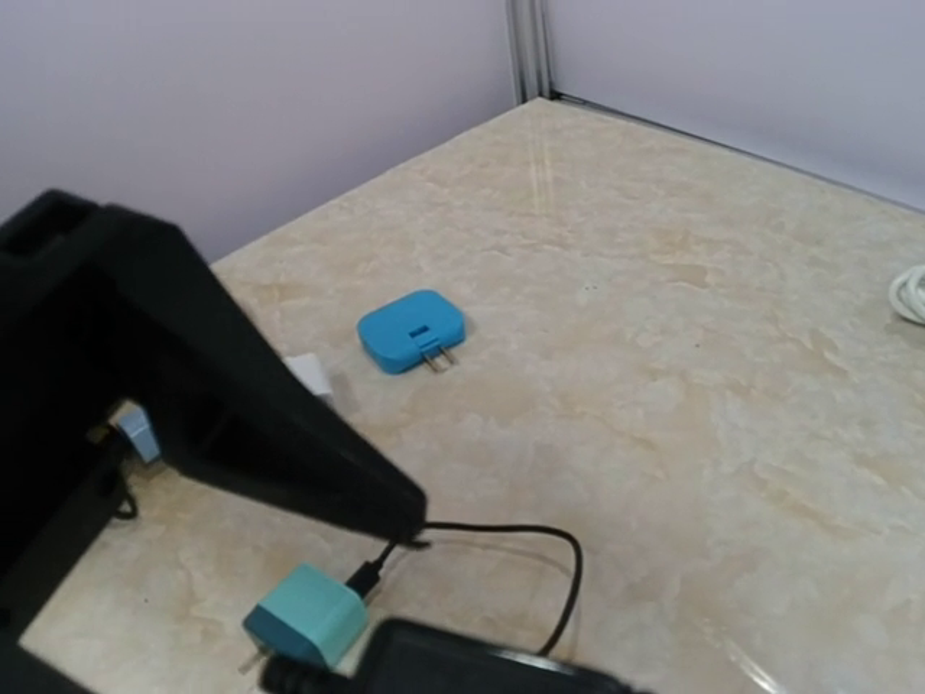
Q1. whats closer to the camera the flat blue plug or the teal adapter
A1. the teal adapter

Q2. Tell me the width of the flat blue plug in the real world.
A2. 7.0 centimetres

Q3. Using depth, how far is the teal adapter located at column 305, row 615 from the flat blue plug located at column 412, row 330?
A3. 22.0 centimetres

